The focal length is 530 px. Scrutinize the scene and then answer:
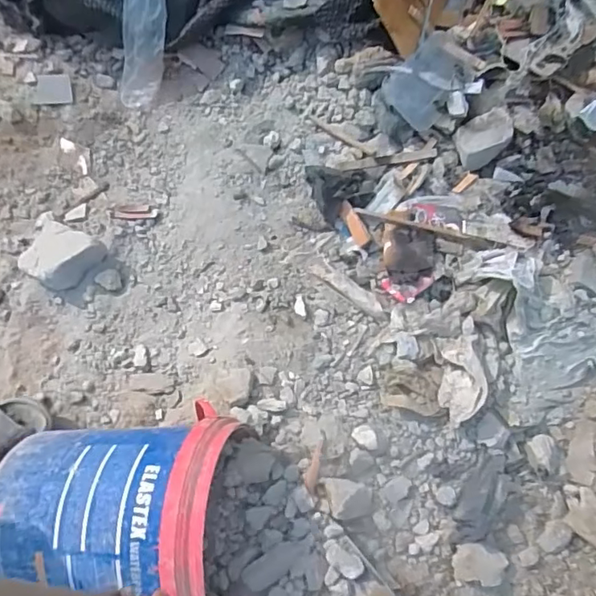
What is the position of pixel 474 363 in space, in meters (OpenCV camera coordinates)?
(0.304, 0.113, 0.923)

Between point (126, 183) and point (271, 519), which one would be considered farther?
point (126, 183)

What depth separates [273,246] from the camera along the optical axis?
1110 mm

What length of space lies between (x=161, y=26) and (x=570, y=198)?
3.149 feet

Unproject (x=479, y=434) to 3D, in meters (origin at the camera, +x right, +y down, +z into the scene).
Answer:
(0.314, 0.238, 0.928)

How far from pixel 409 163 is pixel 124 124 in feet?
2.295

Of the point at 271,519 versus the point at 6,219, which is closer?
the point at 271,519

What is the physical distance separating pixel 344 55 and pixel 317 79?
7.6 centimetres

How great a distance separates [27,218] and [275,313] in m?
0.670

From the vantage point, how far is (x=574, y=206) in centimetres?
101.4

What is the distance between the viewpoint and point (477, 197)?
105.2 centimetres

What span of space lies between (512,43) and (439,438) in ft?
2.592

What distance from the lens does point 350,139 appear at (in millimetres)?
1161

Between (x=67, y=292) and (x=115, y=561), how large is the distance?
0.641m

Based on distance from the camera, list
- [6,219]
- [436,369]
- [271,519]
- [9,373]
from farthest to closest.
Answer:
[6,219] > [9,373] > [436,369] > [271,519]

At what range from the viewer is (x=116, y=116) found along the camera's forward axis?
1.303m

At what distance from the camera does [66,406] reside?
109.2cm

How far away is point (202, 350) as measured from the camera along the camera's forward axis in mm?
1063

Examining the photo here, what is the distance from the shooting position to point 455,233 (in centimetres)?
101.2

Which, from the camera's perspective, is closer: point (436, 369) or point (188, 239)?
point (436, 369)

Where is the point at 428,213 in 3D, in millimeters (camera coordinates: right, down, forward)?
(253, -164, 1038)

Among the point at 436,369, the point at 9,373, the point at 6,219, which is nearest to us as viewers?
the point at 436,369

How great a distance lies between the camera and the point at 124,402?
108.7cm
